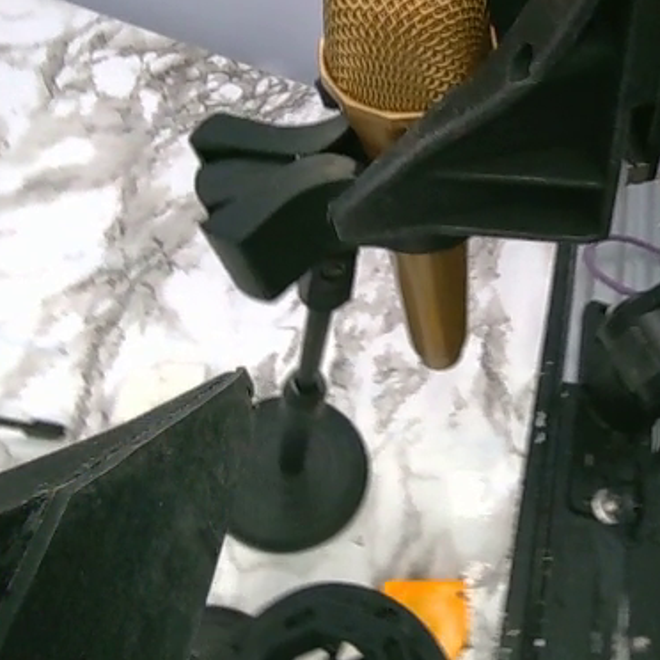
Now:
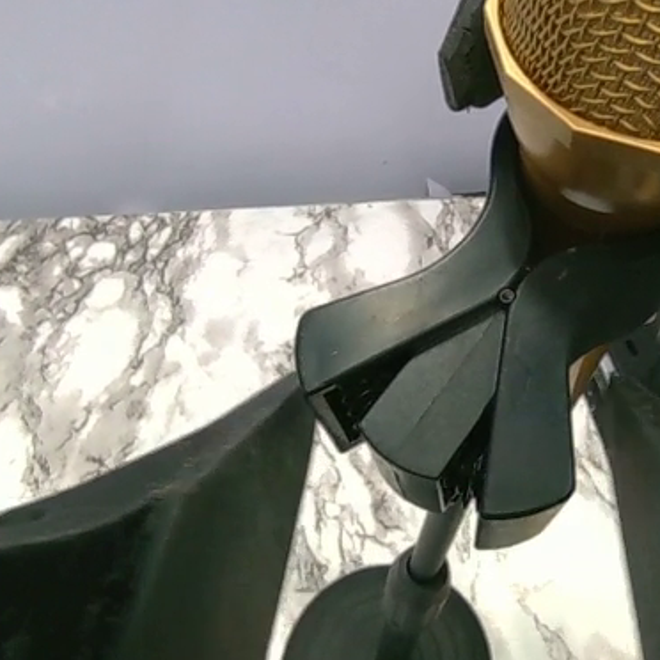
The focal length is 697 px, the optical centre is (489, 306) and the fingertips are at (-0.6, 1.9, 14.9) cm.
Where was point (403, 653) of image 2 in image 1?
[300, 457]
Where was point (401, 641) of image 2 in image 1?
[297, 444]
